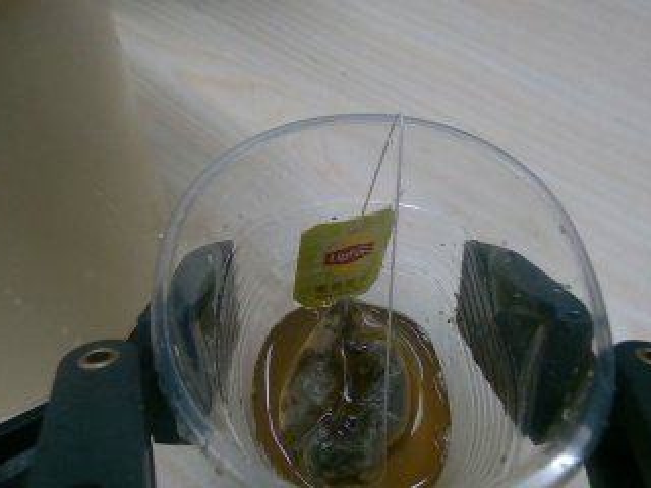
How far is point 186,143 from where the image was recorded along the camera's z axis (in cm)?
21.1

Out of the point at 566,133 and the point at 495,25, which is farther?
the point at 495,25

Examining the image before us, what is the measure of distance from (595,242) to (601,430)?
0.543 ft

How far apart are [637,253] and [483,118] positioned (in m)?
0.097

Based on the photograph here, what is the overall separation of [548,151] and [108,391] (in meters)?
0.234

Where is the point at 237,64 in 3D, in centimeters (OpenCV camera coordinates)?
(-4.9, -10.0, 24.3)

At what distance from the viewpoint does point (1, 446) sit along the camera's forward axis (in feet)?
0.194

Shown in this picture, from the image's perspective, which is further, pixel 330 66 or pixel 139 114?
pixel 330 66

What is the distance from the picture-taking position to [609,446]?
2.52 inches

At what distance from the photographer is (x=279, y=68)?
24.4cm

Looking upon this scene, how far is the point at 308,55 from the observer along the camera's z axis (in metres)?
0.251

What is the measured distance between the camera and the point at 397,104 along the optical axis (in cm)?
23.7

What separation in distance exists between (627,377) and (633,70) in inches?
11.05

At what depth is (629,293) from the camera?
19.3 cm

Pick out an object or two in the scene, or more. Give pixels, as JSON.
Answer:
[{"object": "used tea bag", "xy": [340, 401]}, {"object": "clear plastic cup", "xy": [381, 306]}]

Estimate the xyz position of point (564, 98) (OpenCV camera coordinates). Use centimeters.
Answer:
(13.4, -8.2, 25.3)

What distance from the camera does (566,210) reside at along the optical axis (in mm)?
212

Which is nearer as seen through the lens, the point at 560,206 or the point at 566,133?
the point at 560,206
